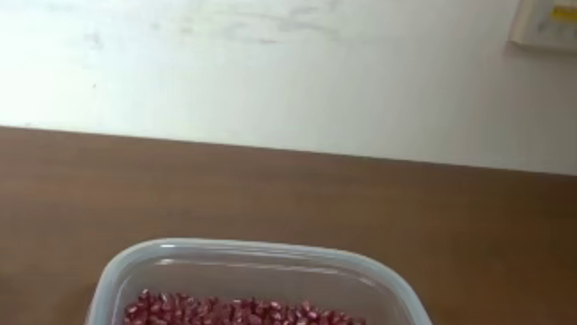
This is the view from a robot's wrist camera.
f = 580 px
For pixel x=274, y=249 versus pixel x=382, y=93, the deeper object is pixel x=382, y=93.
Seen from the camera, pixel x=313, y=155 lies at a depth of 633 millimetres.
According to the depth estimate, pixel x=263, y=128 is 626 millimetres from the camera.
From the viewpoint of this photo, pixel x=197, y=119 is 613 millimetres away.
